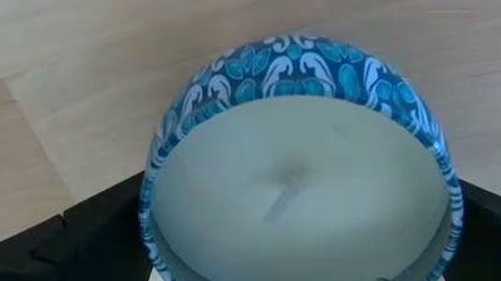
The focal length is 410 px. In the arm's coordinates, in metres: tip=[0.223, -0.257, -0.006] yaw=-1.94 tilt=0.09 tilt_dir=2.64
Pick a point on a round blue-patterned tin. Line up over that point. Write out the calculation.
Round blue-patterned tin: at (299, 185)
Where the gripper would land: (291, 183)
Gap right in the image ≈ 0.000 m
Gap up in the image ≈ 0.015 m
Image right, in the arm's axes = (cos(yaw), sin(yaw)) = (cos(-1.94), sin(-1.94)) = (-0.361, -0.933)
Image up, in the arm's axes = (-sin(yaw), cos(yaw)) = (0.933, -0.361)
Move = gap right × image right + gap up × image up = 0.000 × (-0.361, -0.933) + 0.015 × (0.933, -0.361) = (0.014, -0.005) m
Target = tip + move = (0.223, -0.257) + (0.014, -0.005) = (0.237, -0.262) m
Distance to move = √(0.014² + (-0.005)²) = 0.015 m
Lined up to begin with (within 0.02 m)? 0.015 < 0.02, so yes
